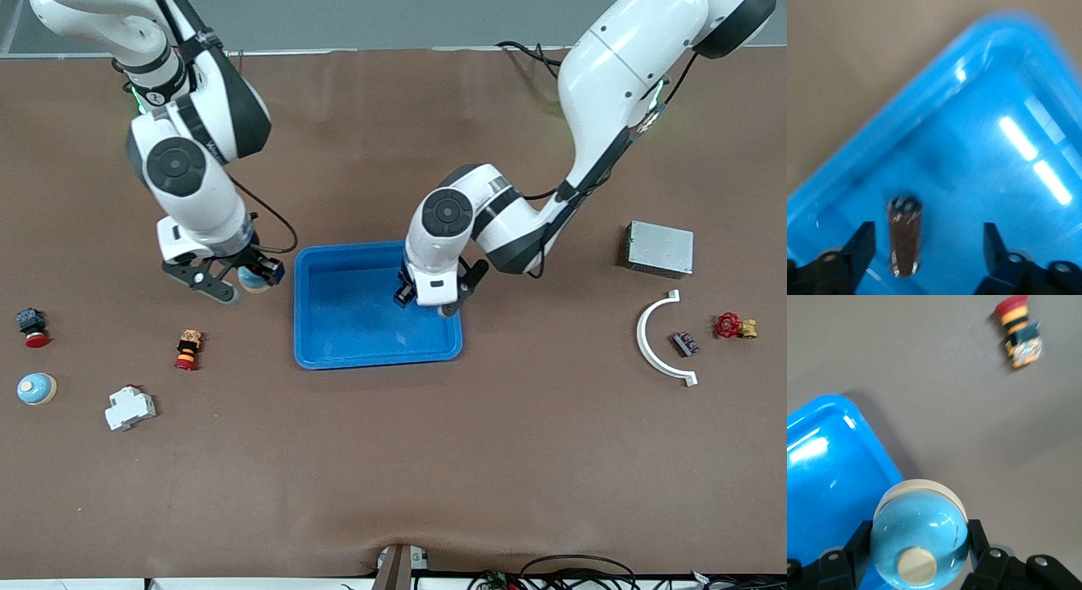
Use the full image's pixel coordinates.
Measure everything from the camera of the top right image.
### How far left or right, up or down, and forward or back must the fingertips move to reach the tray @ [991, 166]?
1.9 inches right, 1.8 inches up, 1.3 inches forward

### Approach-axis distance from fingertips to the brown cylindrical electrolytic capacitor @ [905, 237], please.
0.8 inches

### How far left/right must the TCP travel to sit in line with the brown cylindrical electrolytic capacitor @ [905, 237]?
0.8 inches left

